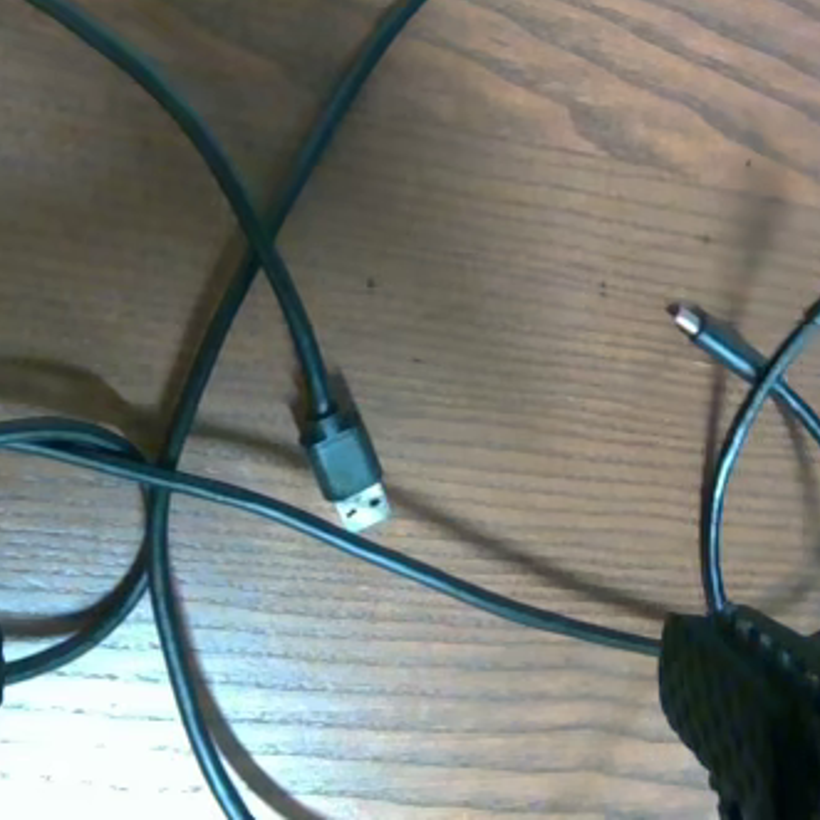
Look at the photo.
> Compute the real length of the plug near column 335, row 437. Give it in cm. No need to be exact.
3 centimetres.
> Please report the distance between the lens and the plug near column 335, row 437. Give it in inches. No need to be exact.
7 inches.
